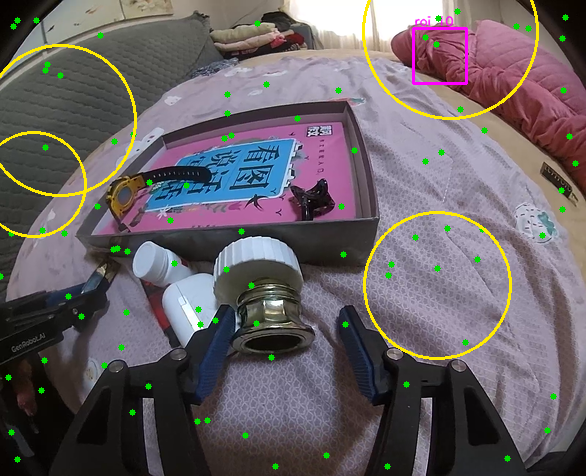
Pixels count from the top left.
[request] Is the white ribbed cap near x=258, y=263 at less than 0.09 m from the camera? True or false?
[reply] false
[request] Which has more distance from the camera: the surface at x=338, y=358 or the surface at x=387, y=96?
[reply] the surface at x=387, y=96
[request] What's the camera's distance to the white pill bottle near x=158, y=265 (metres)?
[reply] 0.126 m
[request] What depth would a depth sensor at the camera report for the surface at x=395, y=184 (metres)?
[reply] 0.167 m
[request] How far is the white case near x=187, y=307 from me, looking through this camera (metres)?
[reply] 0.123 m
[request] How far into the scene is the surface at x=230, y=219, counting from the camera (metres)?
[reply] 0.175 m
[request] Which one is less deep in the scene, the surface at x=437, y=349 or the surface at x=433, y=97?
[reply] the surface at x=437, y=349
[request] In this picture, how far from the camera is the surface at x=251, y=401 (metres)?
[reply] 0.103 m
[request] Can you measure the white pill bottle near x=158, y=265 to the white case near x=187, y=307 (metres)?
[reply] 0.033 m
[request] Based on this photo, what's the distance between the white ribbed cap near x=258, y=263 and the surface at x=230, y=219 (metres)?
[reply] 0.076 m
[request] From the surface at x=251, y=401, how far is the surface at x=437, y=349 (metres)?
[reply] 0.105 m
